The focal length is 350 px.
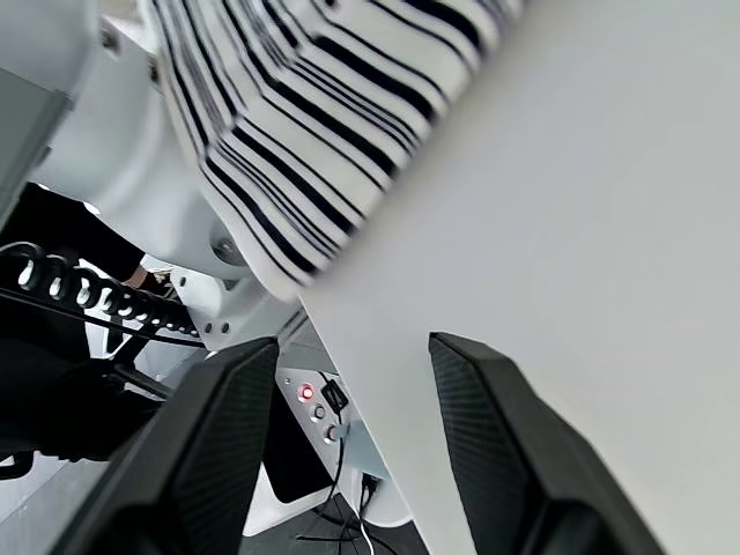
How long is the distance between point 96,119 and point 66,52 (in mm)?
29

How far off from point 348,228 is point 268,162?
0.043 meters

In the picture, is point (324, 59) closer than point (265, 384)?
No

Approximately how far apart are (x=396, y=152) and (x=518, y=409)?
97 mm

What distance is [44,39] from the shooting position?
12.3 centimetres

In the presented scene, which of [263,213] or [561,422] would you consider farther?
[263,213]

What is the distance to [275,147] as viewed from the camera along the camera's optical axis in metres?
0.137

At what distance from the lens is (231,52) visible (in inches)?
5.92

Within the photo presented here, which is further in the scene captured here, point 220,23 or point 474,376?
point 220,23

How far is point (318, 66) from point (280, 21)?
2.8cm

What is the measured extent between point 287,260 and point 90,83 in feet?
0.372

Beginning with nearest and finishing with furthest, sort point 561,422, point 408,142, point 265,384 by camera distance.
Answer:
point 561,422
point 265,384
point 408,142

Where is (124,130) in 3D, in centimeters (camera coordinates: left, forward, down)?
(11.5, 16.6, -8.2)

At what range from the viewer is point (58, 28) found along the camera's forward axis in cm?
12.6

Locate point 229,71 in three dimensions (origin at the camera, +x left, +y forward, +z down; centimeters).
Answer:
(5.9, 15.0, -9.9)

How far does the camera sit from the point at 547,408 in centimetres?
6.3

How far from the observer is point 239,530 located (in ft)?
0.248

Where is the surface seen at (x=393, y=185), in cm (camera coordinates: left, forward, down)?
(-1.1, 14.0, -4.7)

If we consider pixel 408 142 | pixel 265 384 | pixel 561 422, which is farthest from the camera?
pixel 408 142

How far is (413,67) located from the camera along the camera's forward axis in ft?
0.386

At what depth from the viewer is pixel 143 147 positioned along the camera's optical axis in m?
0.174

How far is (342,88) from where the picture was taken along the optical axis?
12.6cm
